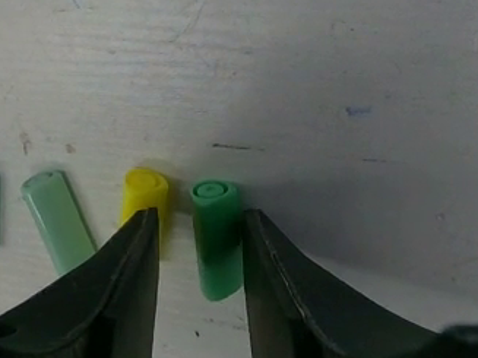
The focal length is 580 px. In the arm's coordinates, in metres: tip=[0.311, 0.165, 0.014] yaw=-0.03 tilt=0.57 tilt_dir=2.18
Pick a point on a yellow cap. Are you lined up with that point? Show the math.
Yellow cap: pixel (145, 186)
Where the gripper would land: (199, 195)
Gap right in the image ≈ -0.014 m
Gap up in the image ≈ 0.001 m
Image right, in the arm's axes = (cos(yaw), sin(yaw)) = (cos(-0.03), sin(-0.03)) = (1.000, -0.030)
Image up, in the arm's axes = (-sin(yaw), cos(yaw)) = (0.030, 1.000)
Move = gap right × image right + gap up × image up = -0.014 × (1.000, -0.030) + 0.001 × (0.030, 1.000) = (-0.014, 0.001) m
Goal = tip + move = (0.311, 0.165) + (-0.014, 0.001) = (0.297, 0.166) m
Length of the move = √((-0.014)² + 0.001²) = 0.014 m
Lined up (within 0.02 m)? 0.014 < 0.02, so yes
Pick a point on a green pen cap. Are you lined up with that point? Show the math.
Green pen cap: pixel (48, 196)
Where the gripper would land: (199, 195)
Gap right in the image ≈ -0.045 m
Gap up in the image ≈ -0.008 m
Image right, in the arm's axes = (cos(yaw), sin(yaw)) = (cos(-0.03), sin(-0.03)) = (1.000, -0.030)
Image up, in the arm's axes = (-sin(yaw), cos(yaw)) = (0.030, 1.000)
Move = gap right × image right + gap up × image up = -0.045 × (1.000, -0.030) + (-0.008) × (0.030, 1.000) = (-0.045, -0.007) m
Goal = tip + move = (0.311, 0.165) + (-0.045, -0.007) = (0.266, 0.158) m
Length of the move = √((-0.045)² + (-0.007)²) = 0.046 m
Lined up (within 0.02 m)? 0.046 ≥ 0.02, so no
